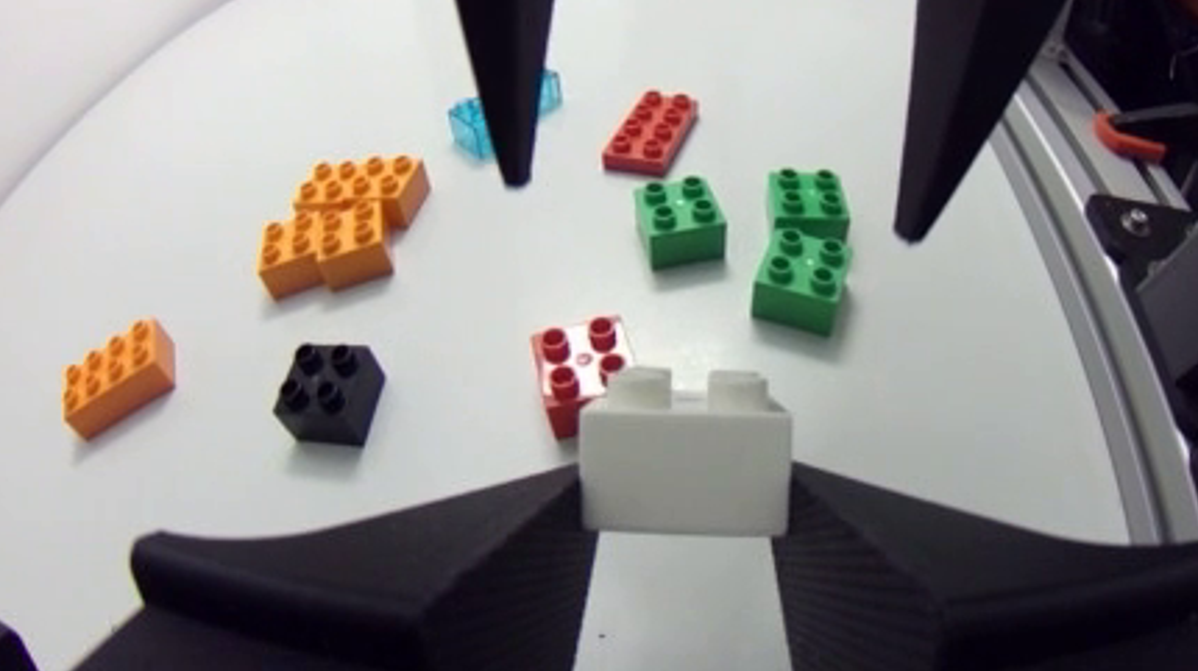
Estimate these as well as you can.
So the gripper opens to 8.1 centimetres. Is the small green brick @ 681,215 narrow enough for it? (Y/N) Y
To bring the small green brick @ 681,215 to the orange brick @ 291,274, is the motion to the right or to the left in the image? Left
